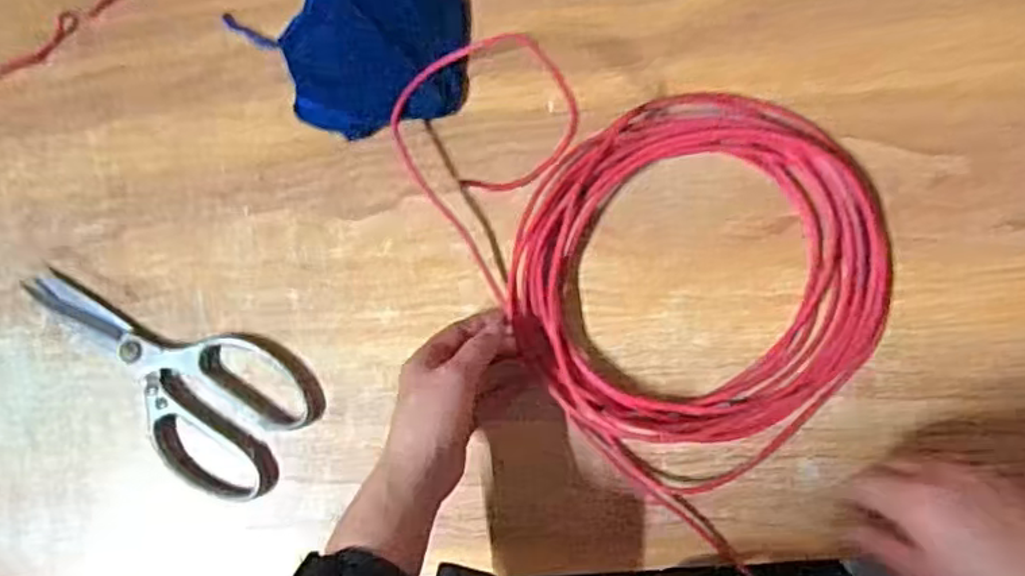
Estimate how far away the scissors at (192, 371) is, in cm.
52.8
